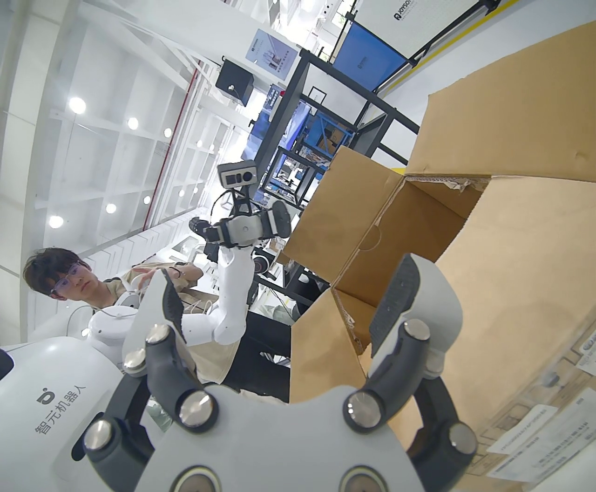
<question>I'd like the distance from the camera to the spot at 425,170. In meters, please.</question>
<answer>0.303 meters.</answer>
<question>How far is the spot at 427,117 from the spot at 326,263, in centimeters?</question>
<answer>28.4 centimeters.</answer>
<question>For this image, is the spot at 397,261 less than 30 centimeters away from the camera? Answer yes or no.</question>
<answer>No.</answer>
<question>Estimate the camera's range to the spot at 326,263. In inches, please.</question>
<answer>16.6 inches.</answer>
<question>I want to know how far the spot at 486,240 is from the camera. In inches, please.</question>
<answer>7.1 inches.</answer>
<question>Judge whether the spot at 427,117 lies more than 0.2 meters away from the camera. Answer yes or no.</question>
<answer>Yes.</answer>
